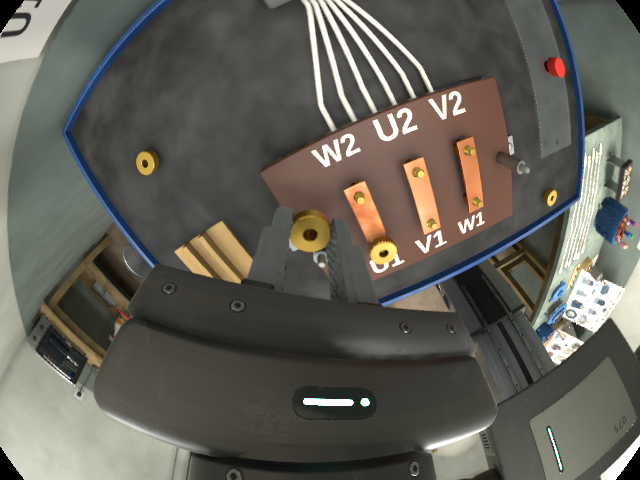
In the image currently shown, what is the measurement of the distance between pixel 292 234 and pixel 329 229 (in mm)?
23

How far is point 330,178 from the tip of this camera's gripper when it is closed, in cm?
6.4

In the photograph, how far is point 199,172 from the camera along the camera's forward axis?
0.205 m

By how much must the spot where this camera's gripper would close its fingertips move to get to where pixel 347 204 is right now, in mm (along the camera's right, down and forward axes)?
(32, -23, 57)

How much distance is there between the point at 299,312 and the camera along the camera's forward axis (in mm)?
61

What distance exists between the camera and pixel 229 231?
238 millimetres

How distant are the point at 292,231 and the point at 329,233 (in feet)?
0.075

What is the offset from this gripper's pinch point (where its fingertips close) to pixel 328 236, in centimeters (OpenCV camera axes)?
(1.2, 0.7, -1.0)

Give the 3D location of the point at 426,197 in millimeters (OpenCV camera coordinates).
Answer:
(98, -39, 193)

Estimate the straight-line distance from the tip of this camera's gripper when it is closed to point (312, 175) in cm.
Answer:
6.2

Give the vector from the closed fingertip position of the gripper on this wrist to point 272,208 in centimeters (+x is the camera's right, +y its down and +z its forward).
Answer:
(-4.2, -2.3, 7.9)

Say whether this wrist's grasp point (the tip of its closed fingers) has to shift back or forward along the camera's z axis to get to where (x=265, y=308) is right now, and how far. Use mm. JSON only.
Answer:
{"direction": "back", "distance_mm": 93}

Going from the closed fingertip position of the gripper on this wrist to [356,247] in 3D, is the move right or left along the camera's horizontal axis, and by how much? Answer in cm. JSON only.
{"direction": "right", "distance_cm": 2.6}

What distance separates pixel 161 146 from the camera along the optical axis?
0.185m

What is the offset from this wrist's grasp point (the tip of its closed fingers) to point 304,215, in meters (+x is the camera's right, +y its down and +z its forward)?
(-0.003, -0.005, -0.016)

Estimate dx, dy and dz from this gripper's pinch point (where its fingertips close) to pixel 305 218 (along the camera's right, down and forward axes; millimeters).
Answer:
(-2, -3, -17)

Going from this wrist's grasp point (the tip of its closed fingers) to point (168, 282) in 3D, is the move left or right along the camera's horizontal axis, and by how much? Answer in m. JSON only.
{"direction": "left", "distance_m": 0.037}

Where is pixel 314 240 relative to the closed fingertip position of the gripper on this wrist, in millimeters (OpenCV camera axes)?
(3, 10, -9)

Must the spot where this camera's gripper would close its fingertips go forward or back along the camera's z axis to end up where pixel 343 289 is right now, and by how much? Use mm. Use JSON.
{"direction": "back", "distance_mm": 55}

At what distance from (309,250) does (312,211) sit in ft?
0.084
